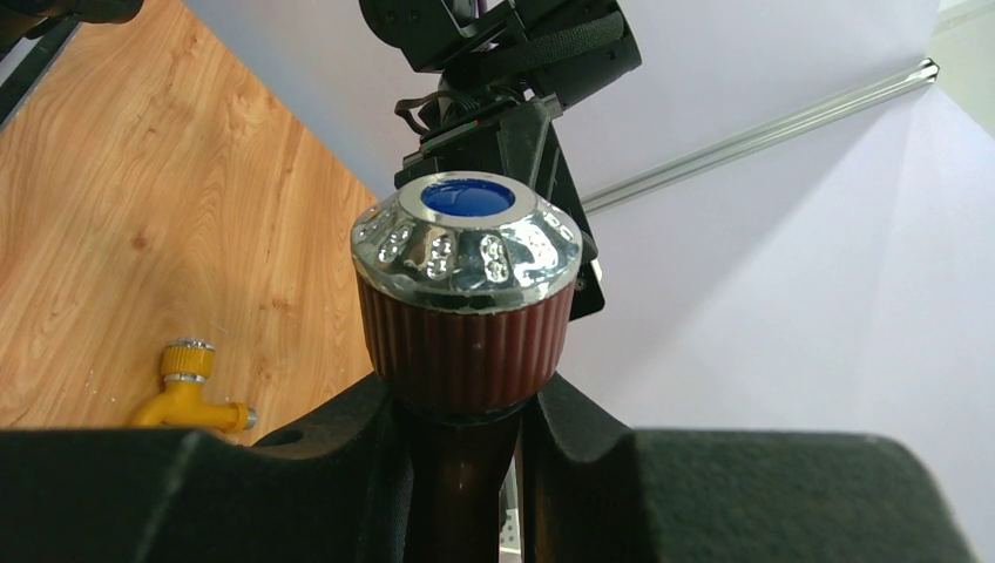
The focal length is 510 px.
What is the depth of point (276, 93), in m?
0.748
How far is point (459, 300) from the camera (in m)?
0.070
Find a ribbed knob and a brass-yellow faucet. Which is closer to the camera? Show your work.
Ribbed knob: at (465, 245), depth ≈ 7.2 cm
Brass-yellow faucet: at (177, 407), depth ≈ 40.3 cm
Comparison: 7.2 < 40.3
Closer: ribbed knob
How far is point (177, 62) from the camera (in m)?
0.566
